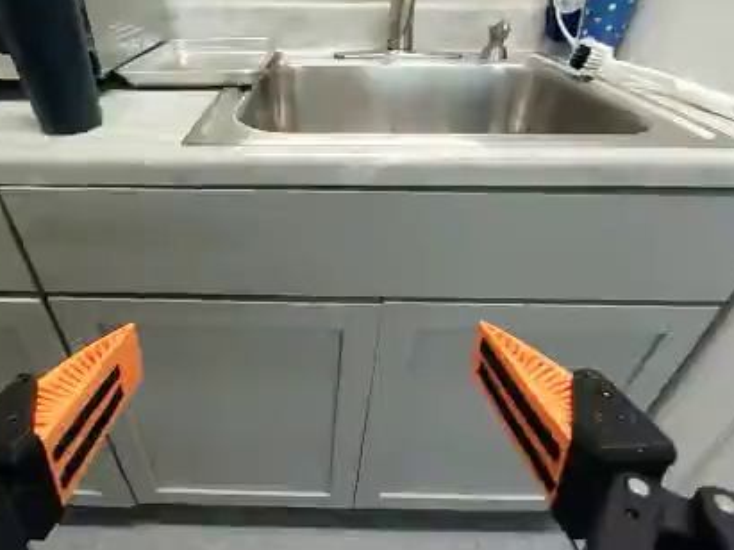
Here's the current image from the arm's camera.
1. please estimate depth for the tabletop near <140, 154>
A rough figure will do.
The depth is 0.40m.
2. dist the sink near <449, 102> to the blue spotted container near <609, 11>? A rough figure will do.
Around 0.29m.
3. Hey, which is nearer the camera, the spot at <13, 127> or the cabinet doors near <234, 393>?
Pretty sure it's the spot at <13, 127>.
4. What is the depth value of the blue spotted container near <609, 11>? A rough figure will do.
0.73m from the camera.
5. Looking at this photo, what's the depth of the sink near <449, 102>? A rough figure will do.
I'd estimate 0.80m.
6. Is it the spot at <675, 300> or the spot at <184, 206> that's farther from the camera?
The spot at <675, 300> is further away.
